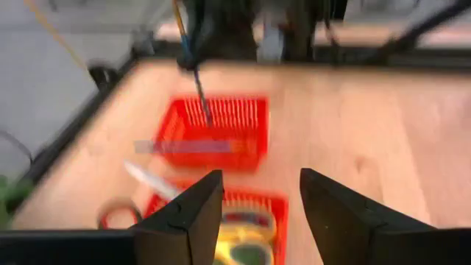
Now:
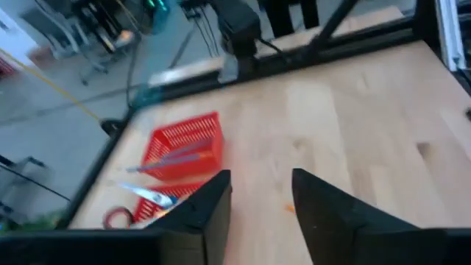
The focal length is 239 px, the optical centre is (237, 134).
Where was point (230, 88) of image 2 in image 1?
[272, 69]
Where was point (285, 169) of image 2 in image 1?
hidden
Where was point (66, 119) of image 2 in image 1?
[25, 43]
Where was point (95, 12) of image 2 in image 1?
out of view
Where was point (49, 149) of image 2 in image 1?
out of view
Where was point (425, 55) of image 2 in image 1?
out of view
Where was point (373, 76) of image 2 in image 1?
[452, 103]
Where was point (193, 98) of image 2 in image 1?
[219, 67]
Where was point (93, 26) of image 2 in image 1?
out of view
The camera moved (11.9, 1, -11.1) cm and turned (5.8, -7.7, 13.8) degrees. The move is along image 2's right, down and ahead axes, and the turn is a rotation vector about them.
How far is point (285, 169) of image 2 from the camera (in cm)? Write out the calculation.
Match in image 1: hidden, so can't triangulate
Depth ≈ 38.6 cm
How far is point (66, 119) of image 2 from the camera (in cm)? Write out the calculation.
Match in image 1: (25, 43)
Lens distortion: small
Without the rotation = (25, 43) rotated by (-5.8, 7.7, -13.8) degrees = (69, 120)
Shift in x = 69 - 66 = 3 px, too small to triangulate
Depth ≈ 312.0 cm
